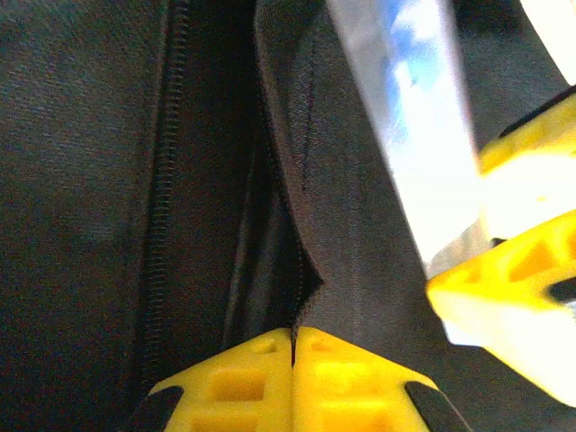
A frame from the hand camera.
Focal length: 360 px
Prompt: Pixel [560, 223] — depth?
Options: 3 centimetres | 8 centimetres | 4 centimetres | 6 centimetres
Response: 8 centimetres

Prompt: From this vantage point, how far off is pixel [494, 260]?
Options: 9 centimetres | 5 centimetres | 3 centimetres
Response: 9 centimetres

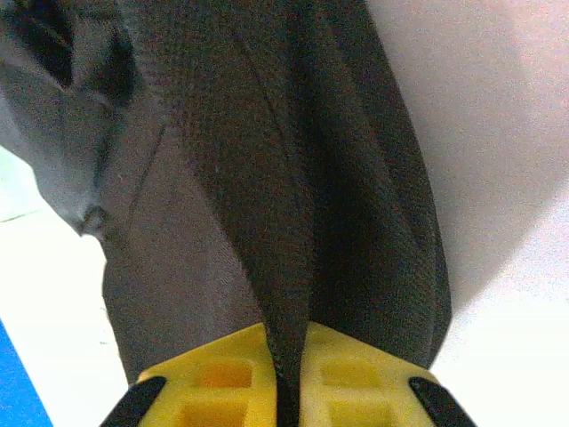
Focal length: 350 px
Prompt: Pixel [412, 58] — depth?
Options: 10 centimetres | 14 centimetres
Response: 10 centimetres

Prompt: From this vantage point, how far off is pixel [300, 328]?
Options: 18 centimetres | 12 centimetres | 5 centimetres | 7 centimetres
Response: 7 centimetres

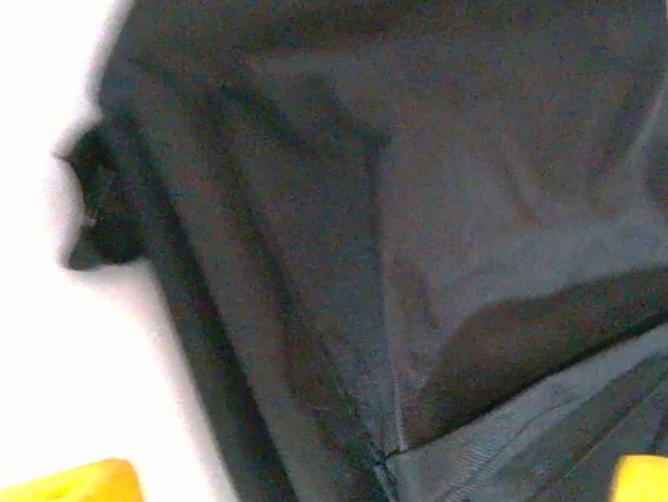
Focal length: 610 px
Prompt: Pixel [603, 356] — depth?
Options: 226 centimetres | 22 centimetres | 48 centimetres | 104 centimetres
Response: 22 centimetres

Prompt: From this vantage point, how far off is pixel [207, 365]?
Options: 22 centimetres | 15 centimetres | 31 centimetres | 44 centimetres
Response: 22 centimetres

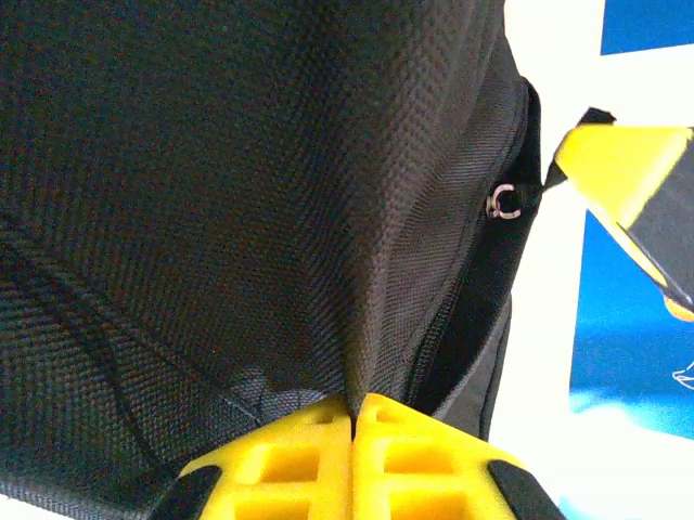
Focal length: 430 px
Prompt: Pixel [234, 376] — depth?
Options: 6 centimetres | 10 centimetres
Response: 10 centimetres

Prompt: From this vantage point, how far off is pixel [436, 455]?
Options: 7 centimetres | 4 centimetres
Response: 7 centimetres

